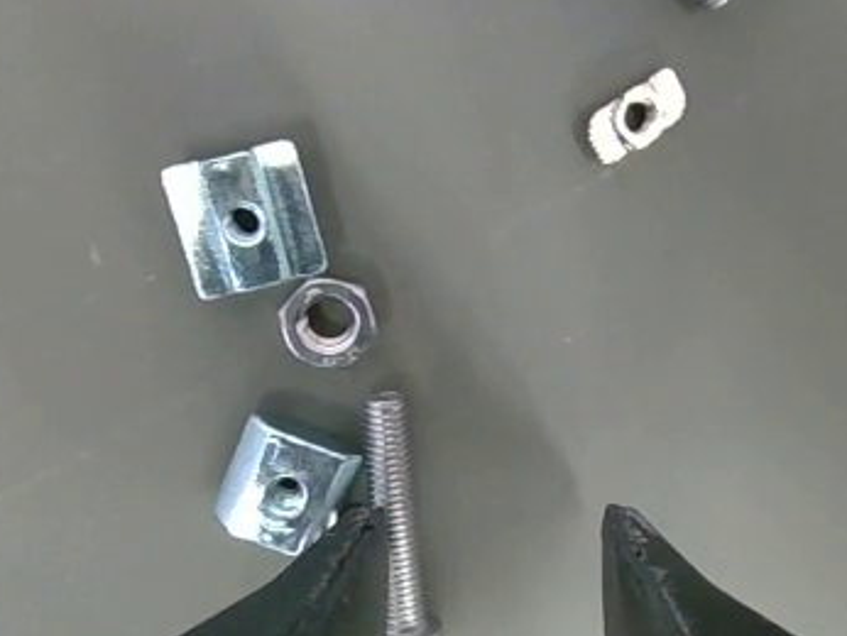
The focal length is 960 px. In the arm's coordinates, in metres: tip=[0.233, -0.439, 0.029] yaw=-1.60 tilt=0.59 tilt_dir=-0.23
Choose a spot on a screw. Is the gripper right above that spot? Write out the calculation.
Screw: at (400, 541)
Spot straight below the gripper: (482, 500)
Offset right in the image ~ -0.014 m
Offset up in the image ~ -0.005 m
Image right, in the arm's axes = (cos(yaw), sin(yaw)) = (cos(-1.60), sin(-1.60)) = (-0.029, -1.000)
Image up, in the arm's axes = (-sin(yaw), cos(yaw)) = (1.000, -0.029)
Move = offset right * image right + offset up * image up = -0.014 * (-0.029, -1.000) + (-0.005) * (1.000, -0.029) = (-0.005, 0.014) m
Goal = tip + move = (0.233, -0.439) + (-0.005, 0.014) = (0.228, -0.425) m
Length of the move = sqrt((-0.005)**2 + 0.014**2) = 0.015 m
Lined up (within 0.02 m)? 0.015 < 0.02, so yes
